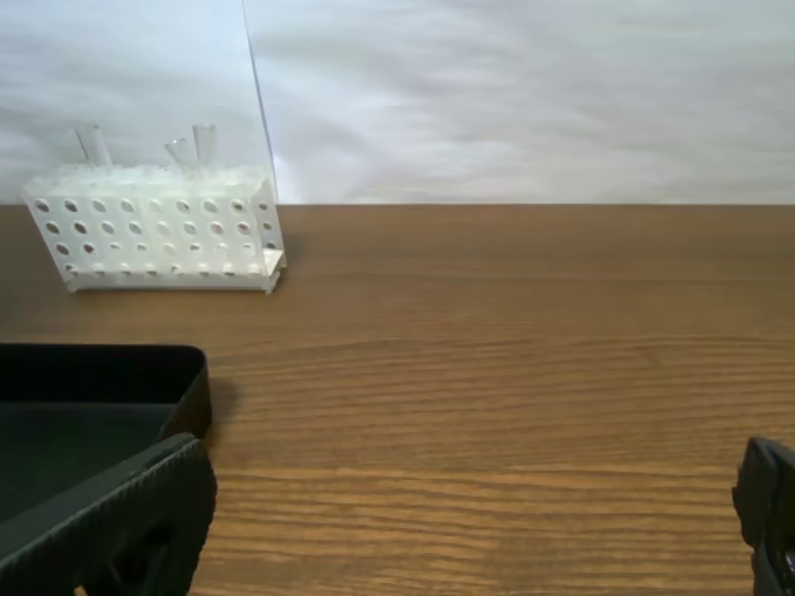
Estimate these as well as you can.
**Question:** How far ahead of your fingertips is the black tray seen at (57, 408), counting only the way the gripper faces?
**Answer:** 19.3 centimeters.

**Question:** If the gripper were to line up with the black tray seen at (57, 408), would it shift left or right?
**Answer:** Left.

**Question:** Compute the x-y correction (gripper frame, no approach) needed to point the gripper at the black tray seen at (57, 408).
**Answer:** 27.0 centimeters left, 14.9 centimeters down.

